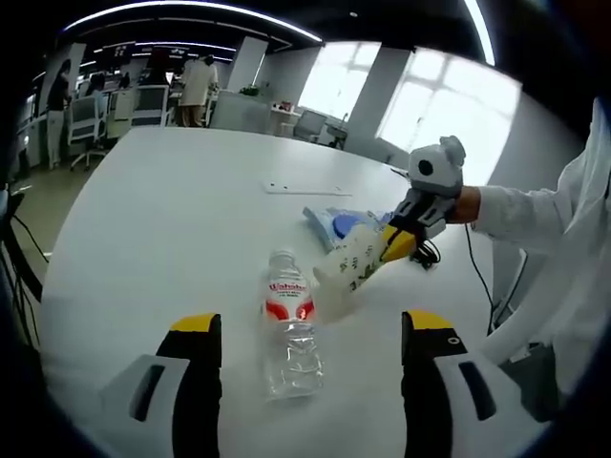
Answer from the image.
How much more remote from the camera is the spot at pixel (266, 93) than the spot at pixel (418, 253)? Answer in a sentence.
It's 4.54 meters farther away.
I need to know: is the white table near (172, 210) over 0.43 meters from the camera? (Y/N)
N
I want to know how far the paper cup near (350, 269) is from the camera. Answer in a sentence.
That's 0.22 meters.
Roughly how far is the white table near (172, 210) from the spot at pixel (418, 253) in the actual scene? Tell me briefly.
~0.52 meters
Quick check: how far is the spot at pixel (354, 83) from the paper cup near (350, 269)? Answer in a sentence.
I get 3.82 meters.
